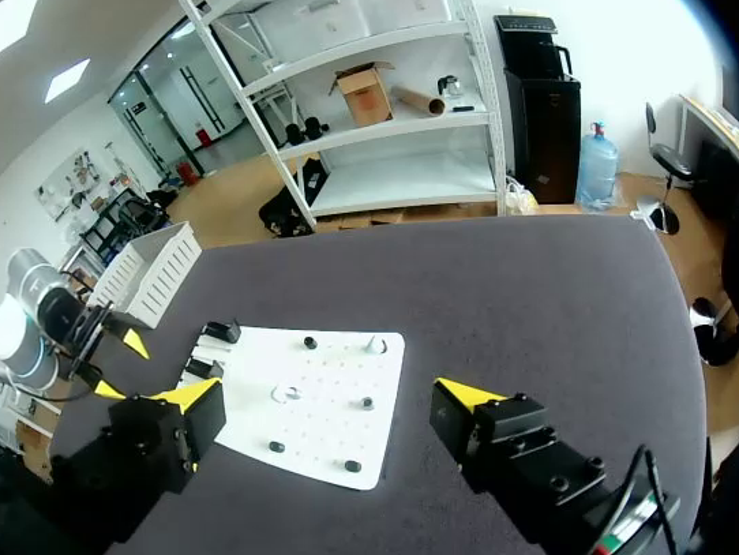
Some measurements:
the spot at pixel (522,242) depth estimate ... 13.1 in
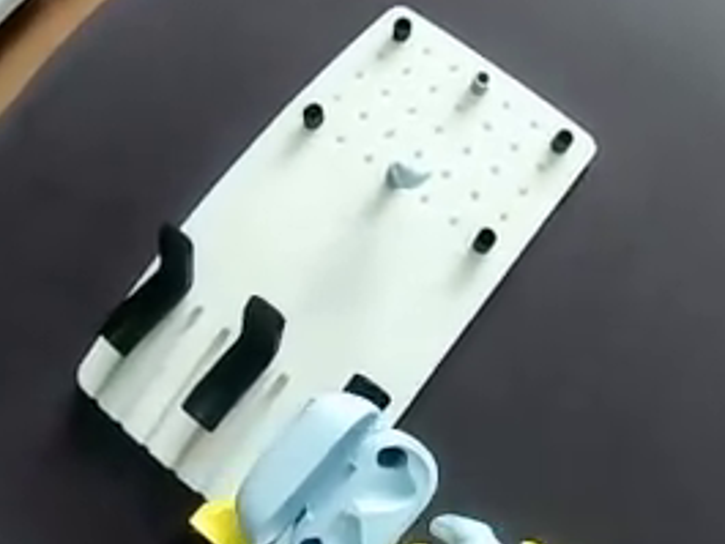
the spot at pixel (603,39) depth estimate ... 13.9 in
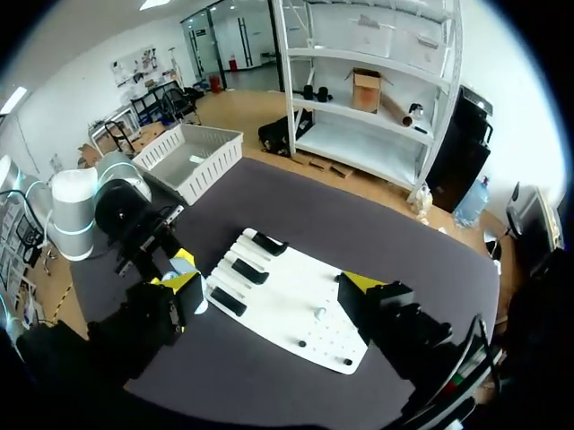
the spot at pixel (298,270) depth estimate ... 12.2 in
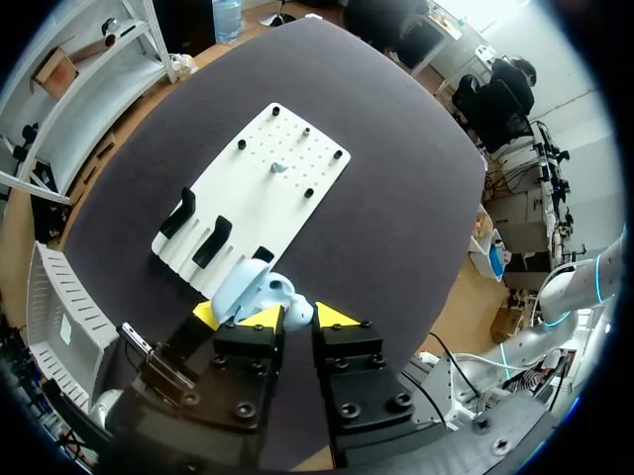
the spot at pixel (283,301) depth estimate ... 4.8 in
